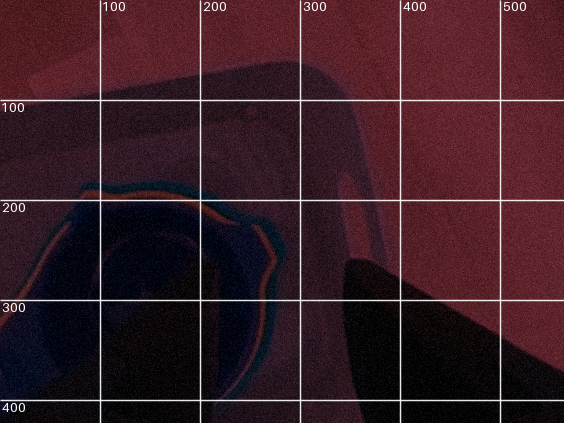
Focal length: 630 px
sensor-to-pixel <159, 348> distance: 7.0 centimeters.
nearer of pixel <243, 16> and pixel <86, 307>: Pixel <86, 307>.
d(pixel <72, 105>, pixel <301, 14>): 12.5 centimeters.
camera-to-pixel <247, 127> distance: 27.4 centimeters.
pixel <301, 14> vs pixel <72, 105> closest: Pixel <72, 105>.
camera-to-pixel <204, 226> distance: 21.7 centimeters.
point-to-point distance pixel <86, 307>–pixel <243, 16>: 14.3 centimeters.
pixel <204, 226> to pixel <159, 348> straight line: 14.8 centimeters.
